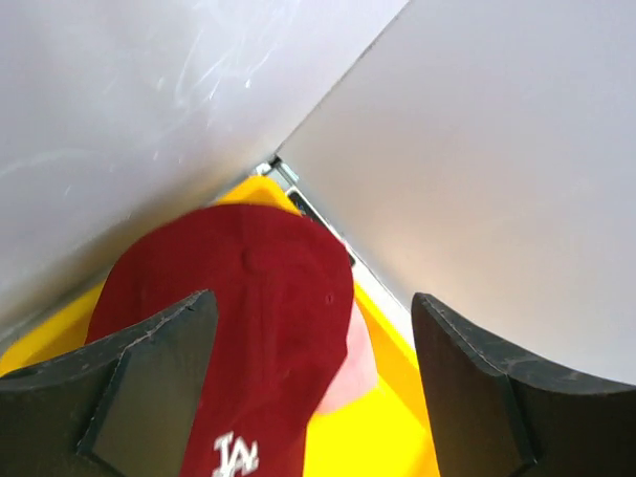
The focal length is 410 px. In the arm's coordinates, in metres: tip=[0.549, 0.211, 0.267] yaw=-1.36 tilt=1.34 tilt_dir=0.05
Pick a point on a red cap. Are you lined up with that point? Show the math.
Red cap: pixel (276, 269)
Where the gripper would land, going straight down: (223, 343)
Offset right in the picture ~ 0.025 m
Offset up in the picture ~ 0.046 m
Picture right, in the arm's axes = (cos(yaw), sin(yaw)) = (cos(-1.36), sin(-1.36)) = (0.209, -0.978)
Picture up, in the arm's axes = (-sin(yaw), cos(yaw)) = (0.978, 0.209)
Move = offset right * picture right + offset up * picture up = 0.025 * (0.209, -0.978) + 0.046 * (0.978, 0.209) = (0.050, -0.015) m
Target = tip + move = (0.549, 0.211) + (0.050, -0.015) = (0.599, 0.196) m
Length of the move = sqrt(0.050**2 + (-0.015)**2) = 0.052 m
Lined up (within 0.02 m)? 0.052 >= 0.02, so no
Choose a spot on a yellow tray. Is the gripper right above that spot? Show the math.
Yellow tray: pixel (369, 455)
Where the gripper would land, going straight down: (223, 343)
Offset right in the picture ~ 0.216 m
Offset up in the picture ~ -0.065 m
Picture right, in the arm's axes = (cos(yaw), sin(yaw)) = (cos(-1.36), sin(-1.36)) = (0.209, -0.978)
Picture up, in the arm's axes = (-sin(yaw), cos(yaw)) = (0.978, 0.209)
Move = offset right * picture right + offset up * picture up = 0.216 * (0.209, -0.978) + (-0.065) * (0.978, 0.209) = (-0.018, -0.225) m
Target = tip + move = (0.549, 0.211) + (-0.018, -0.225) = (0.531, -0.014) m
Length of the move = sqrt((-0.018)**2 + (-0.225)**2) = 0.226 m
Lined up (within 0.02 m)? 0.226 >= 0.02, so no
